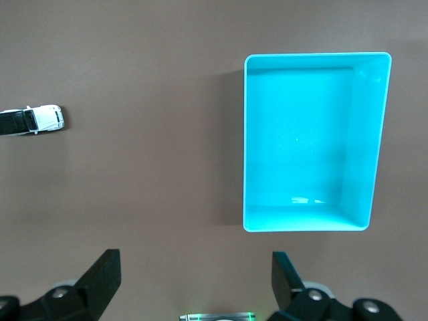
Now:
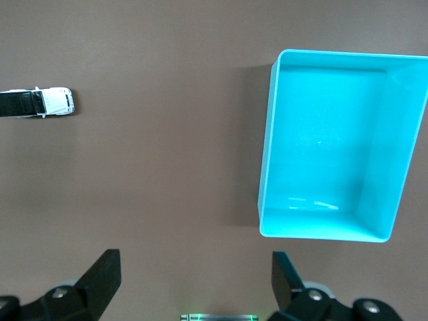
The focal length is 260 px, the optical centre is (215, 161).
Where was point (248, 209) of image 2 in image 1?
[235, 208]
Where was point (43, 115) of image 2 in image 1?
[36, 131]
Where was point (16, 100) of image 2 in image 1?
[10, 119]
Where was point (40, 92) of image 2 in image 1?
[31, 111]
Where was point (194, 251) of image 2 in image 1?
[187, 252]
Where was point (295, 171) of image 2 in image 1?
[277, 168]
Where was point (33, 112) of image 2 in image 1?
[26, 130]
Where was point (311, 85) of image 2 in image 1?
[283, 86]
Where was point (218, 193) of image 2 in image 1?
[205, 194]
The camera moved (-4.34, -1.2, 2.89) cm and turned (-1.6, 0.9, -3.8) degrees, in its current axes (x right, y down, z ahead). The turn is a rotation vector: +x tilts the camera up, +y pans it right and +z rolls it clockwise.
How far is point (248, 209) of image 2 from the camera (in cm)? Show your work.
In image 1: (235, 208)
Lens distortion: small
With the camera's turn undone = (235, 208) rotated by (1.6, -0.9, 3.8) degrees = (228, 202)
Shift in x = 228 − 248 = -20 px
Pixels from centre = 228 − 215 = 13 px
Depth = (focal length × move right − pixels from centre × move ahead) ÷ shift = (260 × (-4.34) − 13 × 2.89) ÷ (-20) = (-1128.4 − 37.57) ÷ (-20) = -1165.97 ÷ (-20) = 58.3 cm
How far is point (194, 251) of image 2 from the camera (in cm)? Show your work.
In image 1: (187, 252)
Lens distortion: small
With the camera's turn undone = (187, 252) rotated by (1.6, -0.9, 3.8) degrees = (177, 242)
Shift in x = 177 − 194 = -17 px
Pixels from centre = 177 − 215 = -38 px
Depth = (focal length × move right − pixels from centre × move ahead) ÷ shift = (260 × (-4.34) − (-38) × 2.89) ÷ (-17) = (-1128.4 − (-109.82)) ÷ (-17) = -1018.58 ÷ (-17) = 59.9 cm
